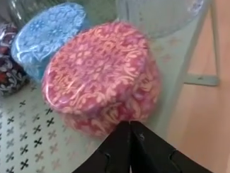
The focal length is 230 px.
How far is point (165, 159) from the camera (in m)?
0.068
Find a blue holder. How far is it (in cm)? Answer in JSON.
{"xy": [49, 32], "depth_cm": 16.1}
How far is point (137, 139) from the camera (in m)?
0.084
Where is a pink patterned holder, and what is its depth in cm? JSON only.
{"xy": [101, 78], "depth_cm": 10.8}
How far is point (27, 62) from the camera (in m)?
0.153
